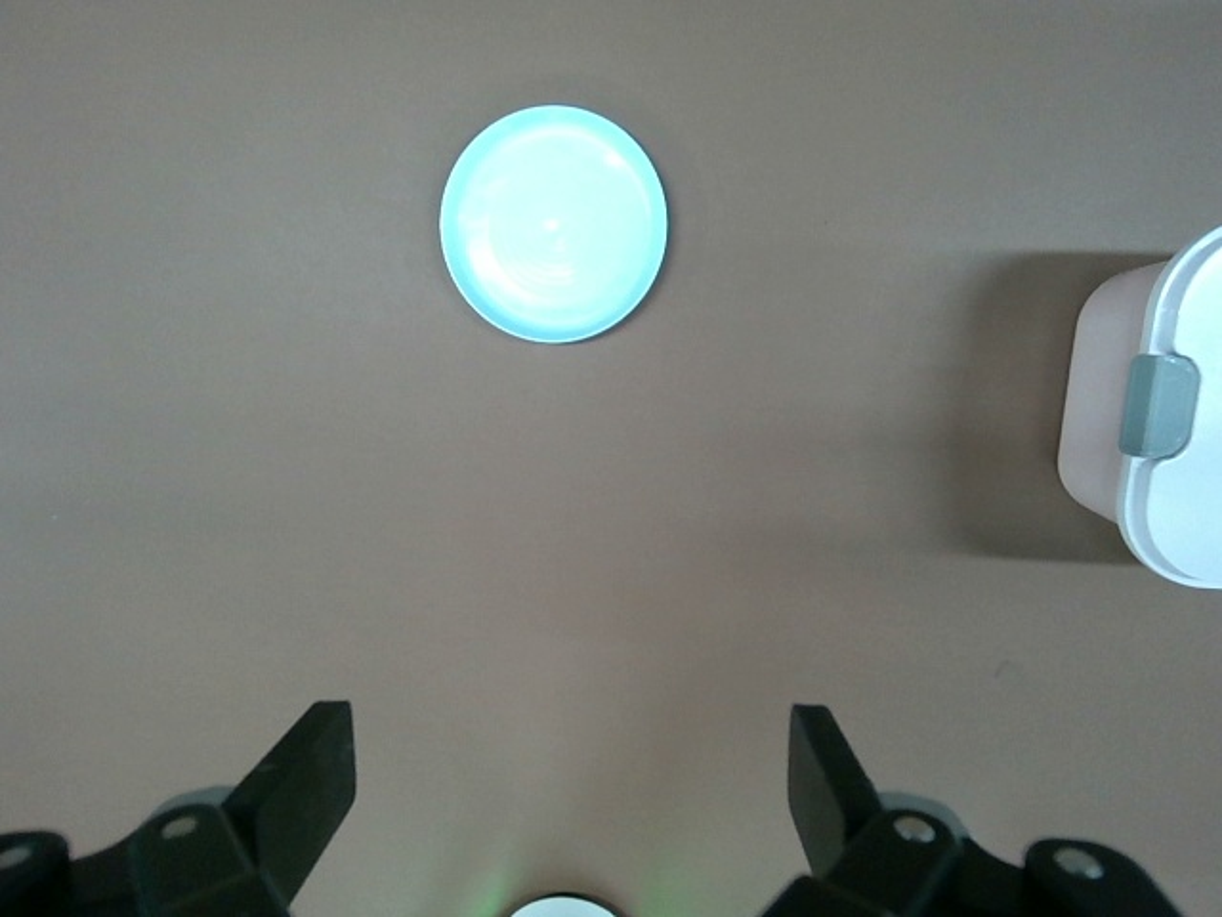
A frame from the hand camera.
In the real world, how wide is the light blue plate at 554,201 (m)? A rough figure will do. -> Something like 0.18 meters.
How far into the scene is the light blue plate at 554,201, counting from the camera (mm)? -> About 603 millimeters.
